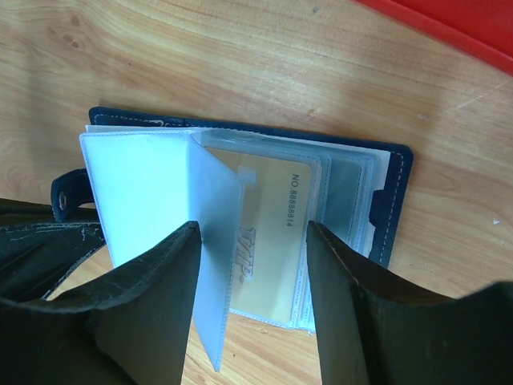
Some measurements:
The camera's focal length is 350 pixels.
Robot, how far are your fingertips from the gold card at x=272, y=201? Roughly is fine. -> around 2 centimeters
